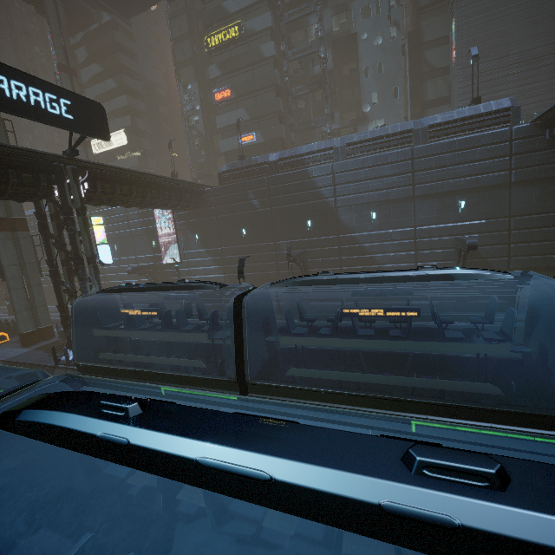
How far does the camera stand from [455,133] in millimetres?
20234

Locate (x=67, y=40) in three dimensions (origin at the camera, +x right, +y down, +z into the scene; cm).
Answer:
(-2752, -3104, 3631)

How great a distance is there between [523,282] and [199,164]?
3919cm

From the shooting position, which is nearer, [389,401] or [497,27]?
[389,401]

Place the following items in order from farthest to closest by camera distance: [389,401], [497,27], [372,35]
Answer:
[372,35]
[497,27]
[389,401]

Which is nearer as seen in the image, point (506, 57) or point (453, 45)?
point (506, 57)

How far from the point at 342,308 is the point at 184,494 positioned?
7.75 meters

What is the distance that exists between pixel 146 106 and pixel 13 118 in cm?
3042

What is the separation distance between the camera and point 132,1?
35750 mm

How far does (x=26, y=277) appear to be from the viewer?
22.5 metres

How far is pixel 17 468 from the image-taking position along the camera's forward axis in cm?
397

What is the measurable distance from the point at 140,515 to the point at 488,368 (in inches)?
356

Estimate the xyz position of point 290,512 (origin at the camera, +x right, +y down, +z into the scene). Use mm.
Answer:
(86, 1500, 1768)

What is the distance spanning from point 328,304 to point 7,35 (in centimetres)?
7968

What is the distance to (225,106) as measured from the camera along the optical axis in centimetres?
3594

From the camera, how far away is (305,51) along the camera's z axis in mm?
33750

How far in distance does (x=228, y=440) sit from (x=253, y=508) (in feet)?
5.98

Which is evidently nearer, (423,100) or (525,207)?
(525,207)

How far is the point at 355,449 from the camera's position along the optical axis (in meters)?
1.88

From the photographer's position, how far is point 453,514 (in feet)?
4.77

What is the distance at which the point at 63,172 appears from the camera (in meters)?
16.2

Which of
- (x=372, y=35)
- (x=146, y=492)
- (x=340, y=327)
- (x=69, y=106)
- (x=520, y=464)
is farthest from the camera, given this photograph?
(x=372, y=35)

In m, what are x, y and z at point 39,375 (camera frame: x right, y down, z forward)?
(-15.25, 6.31, 17.78)
